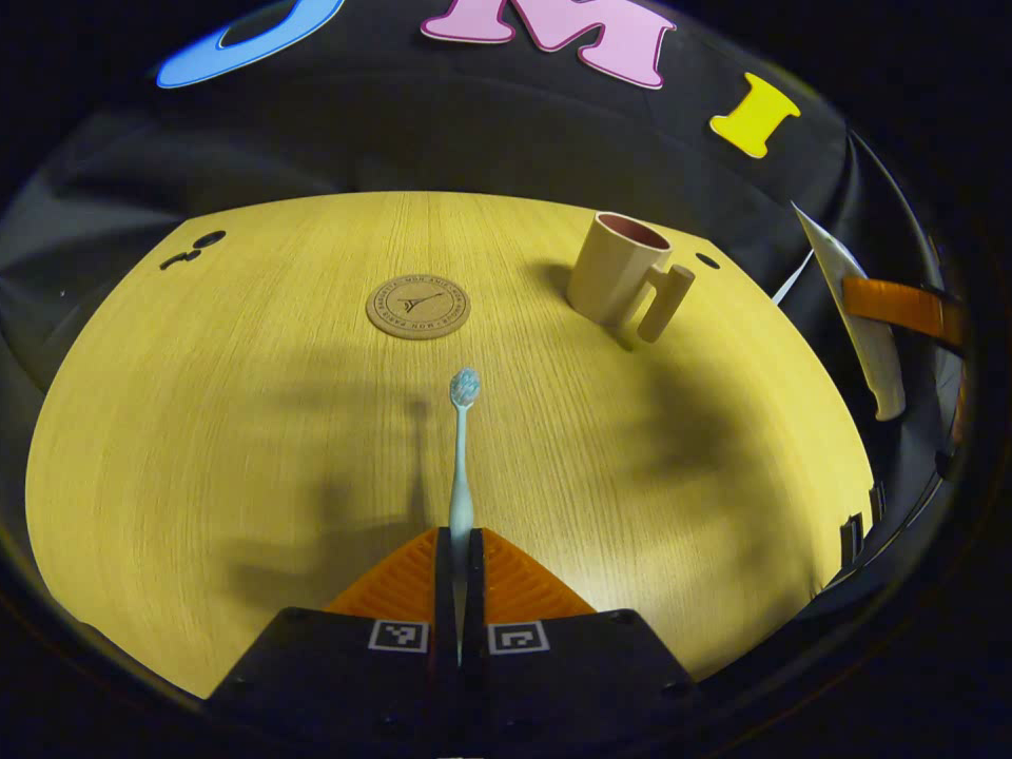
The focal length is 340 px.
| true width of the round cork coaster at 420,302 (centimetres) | 8.6 |
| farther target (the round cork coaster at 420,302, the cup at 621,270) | round cork coaster |
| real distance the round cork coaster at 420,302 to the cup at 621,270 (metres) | 0.170 |
